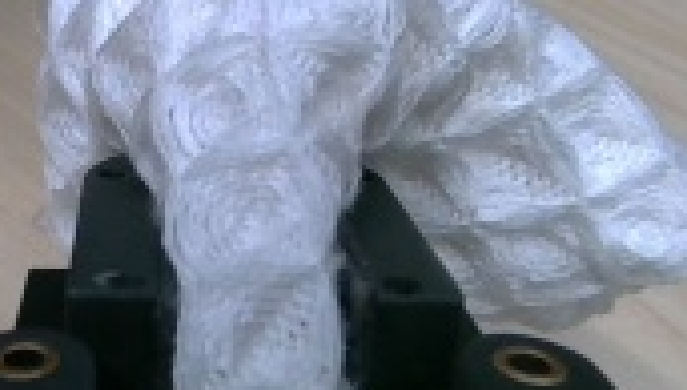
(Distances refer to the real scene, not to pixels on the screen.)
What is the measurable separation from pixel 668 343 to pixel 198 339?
13.2 centimetres

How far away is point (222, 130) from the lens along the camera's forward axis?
82mm

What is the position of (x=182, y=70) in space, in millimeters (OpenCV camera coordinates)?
(-16, -12, 85)

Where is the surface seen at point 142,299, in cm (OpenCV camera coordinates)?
(-1.7, 0.9, 7.3)

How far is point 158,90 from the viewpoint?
0.279ft

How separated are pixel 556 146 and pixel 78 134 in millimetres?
53

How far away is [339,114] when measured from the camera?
0.087m

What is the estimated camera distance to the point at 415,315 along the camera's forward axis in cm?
7.7

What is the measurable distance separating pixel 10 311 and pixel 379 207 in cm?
9.2

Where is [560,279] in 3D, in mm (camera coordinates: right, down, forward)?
(23, 9, 105)

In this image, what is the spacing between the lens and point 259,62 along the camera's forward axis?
85 mm

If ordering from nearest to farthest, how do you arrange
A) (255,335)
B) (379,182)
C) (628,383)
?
(255,335), (379,182), (628,383)

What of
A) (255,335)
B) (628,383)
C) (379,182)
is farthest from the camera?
(628,383)

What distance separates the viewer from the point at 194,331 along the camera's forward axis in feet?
0.243

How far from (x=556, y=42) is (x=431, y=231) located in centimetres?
2.4

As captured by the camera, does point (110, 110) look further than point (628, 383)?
No

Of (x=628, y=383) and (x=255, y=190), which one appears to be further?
(x=628, y=383)

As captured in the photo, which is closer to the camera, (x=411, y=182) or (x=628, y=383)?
(x=411, y=182)

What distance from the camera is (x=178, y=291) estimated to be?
77 millimetres

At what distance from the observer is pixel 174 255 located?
78 mm

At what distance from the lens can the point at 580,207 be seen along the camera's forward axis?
0.332ft

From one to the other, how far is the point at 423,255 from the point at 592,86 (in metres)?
0.032
